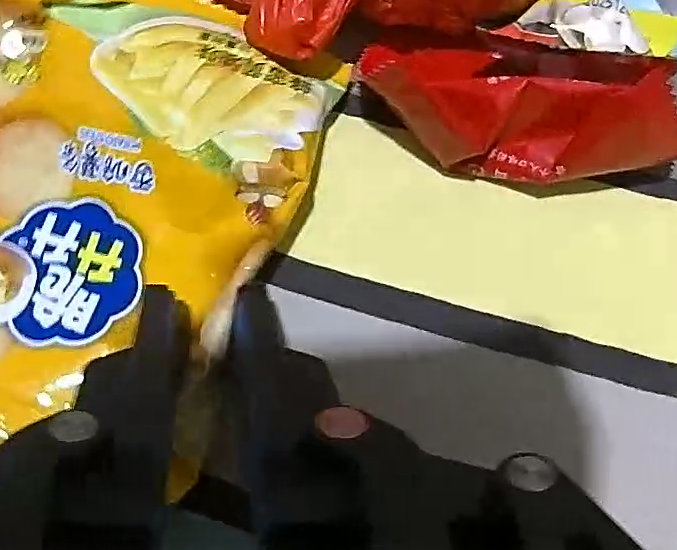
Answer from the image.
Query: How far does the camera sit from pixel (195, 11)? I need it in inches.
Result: 5.5 inches.
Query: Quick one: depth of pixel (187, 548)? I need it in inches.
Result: 4.3 inches.
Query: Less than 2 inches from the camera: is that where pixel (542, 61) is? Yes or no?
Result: No.
